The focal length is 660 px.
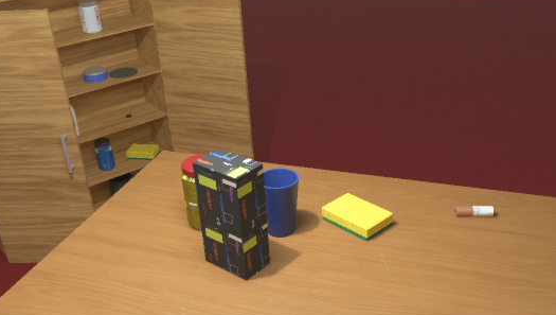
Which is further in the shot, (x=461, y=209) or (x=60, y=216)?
(x=60, y=216)

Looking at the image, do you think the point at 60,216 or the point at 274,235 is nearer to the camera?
the point at 274,235

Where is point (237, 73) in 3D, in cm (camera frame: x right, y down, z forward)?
(-13.9, -28.7, 231.0)

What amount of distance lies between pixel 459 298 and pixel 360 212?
25.2cm

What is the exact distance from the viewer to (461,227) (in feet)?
3.80

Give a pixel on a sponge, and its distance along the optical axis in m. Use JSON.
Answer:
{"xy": [357, 216], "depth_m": 1.160}

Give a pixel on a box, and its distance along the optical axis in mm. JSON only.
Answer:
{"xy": [232, 212], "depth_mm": 1010}

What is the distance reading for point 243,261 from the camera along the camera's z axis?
3.418 feet

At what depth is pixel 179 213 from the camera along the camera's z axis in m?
1.25

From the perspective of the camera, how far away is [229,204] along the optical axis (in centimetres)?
100.7

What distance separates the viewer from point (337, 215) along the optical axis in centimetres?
117.1

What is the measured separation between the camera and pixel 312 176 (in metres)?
1.35

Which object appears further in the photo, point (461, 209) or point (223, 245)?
point (461, 209)

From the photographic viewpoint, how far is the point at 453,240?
1125 millimetres

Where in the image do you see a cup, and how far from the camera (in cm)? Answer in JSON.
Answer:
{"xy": [281, 200], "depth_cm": 111.9}

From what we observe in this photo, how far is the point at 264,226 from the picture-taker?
3.462 feet

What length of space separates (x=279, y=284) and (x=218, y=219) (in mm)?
142

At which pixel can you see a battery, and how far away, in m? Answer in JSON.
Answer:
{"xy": [473, 210], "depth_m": 1.178}

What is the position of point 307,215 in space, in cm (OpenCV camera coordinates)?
(5.5, 10.8, 122.2)

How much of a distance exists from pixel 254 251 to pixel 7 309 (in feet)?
1.29

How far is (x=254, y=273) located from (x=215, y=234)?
0.09 metres
